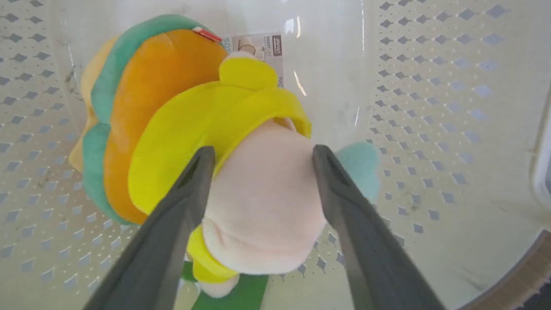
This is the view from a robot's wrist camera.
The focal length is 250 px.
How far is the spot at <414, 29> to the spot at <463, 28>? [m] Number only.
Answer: 0.036
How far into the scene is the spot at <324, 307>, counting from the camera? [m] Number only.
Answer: 0.141
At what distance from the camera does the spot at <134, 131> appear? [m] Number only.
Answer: 0.129
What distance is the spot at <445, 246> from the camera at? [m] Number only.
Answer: 0.140
